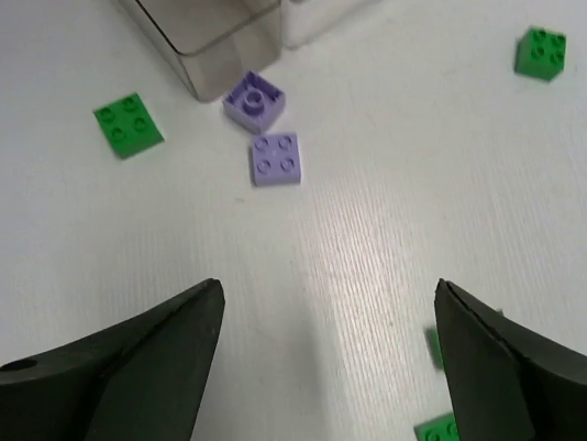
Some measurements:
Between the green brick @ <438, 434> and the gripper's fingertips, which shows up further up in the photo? the gripper's fingertips
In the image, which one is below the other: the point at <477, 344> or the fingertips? the point at <477, 344>
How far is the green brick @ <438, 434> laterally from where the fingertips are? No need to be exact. 7 centimeters right
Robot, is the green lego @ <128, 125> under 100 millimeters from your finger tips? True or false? false
